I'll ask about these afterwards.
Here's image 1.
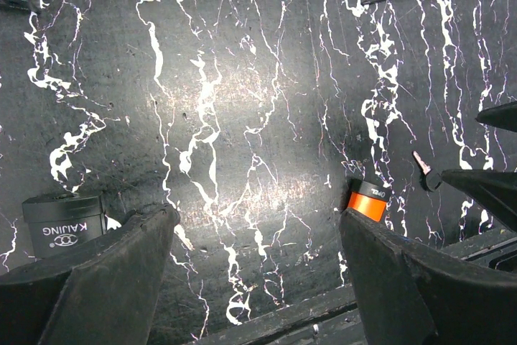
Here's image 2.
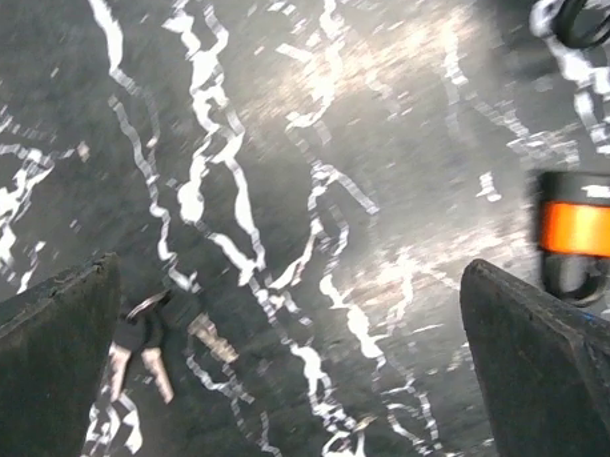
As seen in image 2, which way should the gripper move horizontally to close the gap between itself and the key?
Left.
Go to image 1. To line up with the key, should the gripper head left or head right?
Right.
